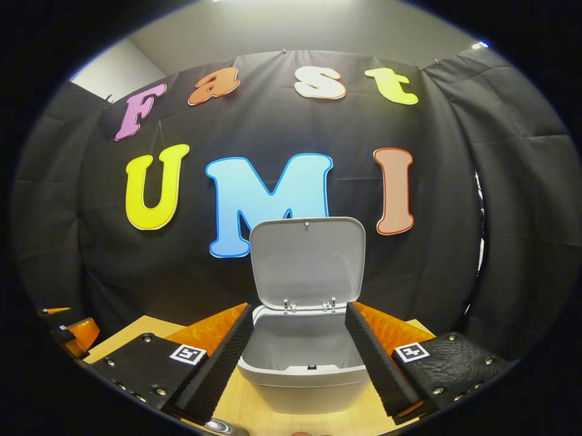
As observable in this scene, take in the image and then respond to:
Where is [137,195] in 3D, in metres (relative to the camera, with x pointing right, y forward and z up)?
(-0.513, 0.492, 0.091)

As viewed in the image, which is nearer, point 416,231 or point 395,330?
point 395,330

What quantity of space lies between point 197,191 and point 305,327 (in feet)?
1.544

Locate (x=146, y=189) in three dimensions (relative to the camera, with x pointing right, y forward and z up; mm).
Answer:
(-474, 497, 109)

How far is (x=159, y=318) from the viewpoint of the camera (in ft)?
1.717

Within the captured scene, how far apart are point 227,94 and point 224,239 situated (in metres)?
0.548

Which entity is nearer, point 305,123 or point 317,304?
point 317,304

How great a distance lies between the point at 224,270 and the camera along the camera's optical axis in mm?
500

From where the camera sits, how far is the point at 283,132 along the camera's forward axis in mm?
502

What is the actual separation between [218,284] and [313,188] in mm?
408

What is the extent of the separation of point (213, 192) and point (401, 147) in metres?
0.587

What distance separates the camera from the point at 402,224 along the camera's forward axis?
1.695ft

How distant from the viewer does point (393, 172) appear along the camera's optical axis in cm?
50.4

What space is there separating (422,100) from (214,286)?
1.049 metres

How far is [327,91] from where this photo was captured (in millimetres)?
515

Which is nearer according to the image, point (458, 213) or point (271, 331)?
point (271, 331)

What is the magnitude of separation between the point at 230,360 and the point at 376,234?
524 mm

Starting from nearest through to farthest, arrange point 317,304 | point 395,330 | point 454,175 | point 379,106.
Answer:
point 395,330
point 317,304
point 454,175
point 379,106

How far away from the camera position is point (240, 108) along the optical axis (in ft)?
1.663

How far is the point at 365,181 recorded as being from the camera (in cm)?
50.4

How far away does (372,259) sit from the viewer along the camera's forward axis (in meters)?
0.527

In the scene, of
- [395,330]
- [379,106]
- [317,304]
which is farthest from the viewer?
[379,106]

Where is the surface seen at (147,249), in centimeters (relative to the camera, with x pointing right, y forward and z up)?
(-46.9, 49.5, -11.2)
